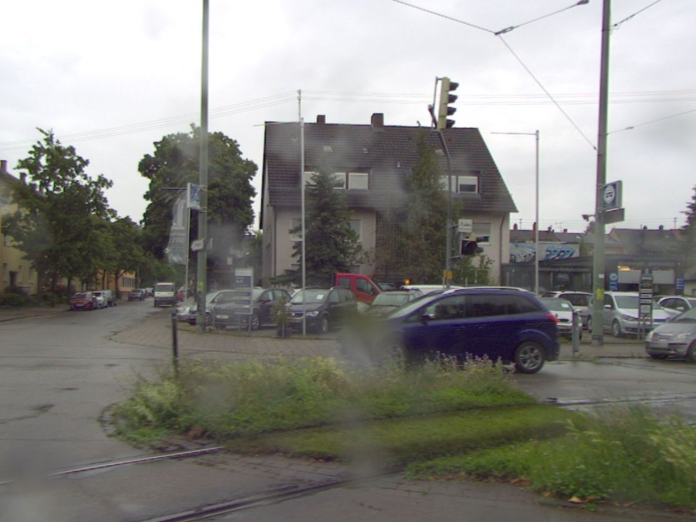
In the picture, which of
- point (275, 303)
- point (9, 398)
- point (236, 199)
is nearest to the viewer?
point (9, 398)

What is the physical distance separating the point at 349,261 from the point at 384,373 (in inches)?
1148

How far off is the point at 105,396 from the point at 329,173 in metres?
28.6

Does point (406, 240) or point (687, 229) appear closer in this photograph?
point (406, 240)

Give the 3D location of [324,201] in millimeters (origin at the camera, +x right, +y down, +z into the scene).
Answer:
(-1401, -3271, 35551)

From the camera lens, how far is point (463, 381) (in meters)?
9.12

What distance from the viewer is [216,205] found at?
35273 mm

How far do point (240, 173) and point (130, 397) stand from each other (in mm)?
30432

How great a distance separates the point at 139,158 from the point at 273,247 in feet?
37.0

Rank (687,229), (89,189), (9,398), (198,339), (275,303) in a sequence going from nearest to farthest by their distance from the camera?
1. (9,398)
2. (198,339)
3. (275,303)
4. (89,189)
5. (687,229)

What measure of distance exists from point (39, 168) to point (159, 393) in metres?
42.0

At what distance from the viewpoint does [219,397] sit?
6.93m

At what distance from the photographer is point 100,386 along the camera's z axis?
831cm

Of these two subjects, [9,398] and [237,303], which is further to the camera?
[237,303]

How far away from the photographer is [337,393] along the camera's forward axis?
7.65m

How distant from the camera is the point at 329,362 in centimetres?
876

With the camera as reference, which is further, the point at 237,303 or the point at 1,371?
the point at 237,303

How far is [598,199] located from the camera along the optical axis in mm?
21416

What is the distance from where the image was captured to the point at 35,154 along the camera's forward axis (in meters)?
43.3

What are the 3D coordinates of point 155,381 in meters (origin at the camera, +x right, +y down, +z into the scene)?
(-2.23, 1.34, 6.90)

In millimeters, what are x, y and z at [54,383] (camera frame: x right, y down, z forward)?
(-4408, 1755, 8743)

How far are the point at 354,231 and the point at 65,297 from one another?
28.7m

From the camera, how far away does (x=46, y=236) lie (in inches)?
1725
